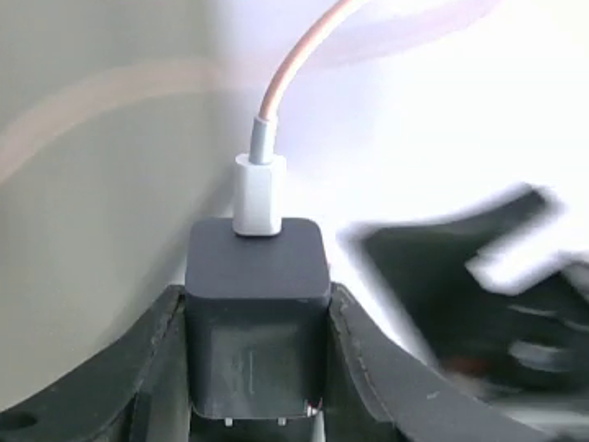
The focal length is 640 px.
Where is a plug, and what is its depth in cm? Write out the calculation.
Position in the image: (256, 292)
Endpoints: (257, 238), (257, 418)
Apparent size = 418 − 238 = 180 px
True size ≈ 3.7 cm
Distance from the camera = focal length × true size / apparent size = 640 × 3.7 / 180 = 13.2 cm
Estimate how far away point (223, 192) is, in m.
0.743
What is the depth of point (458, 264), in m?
0.324
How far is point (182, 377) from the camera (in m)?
0.118
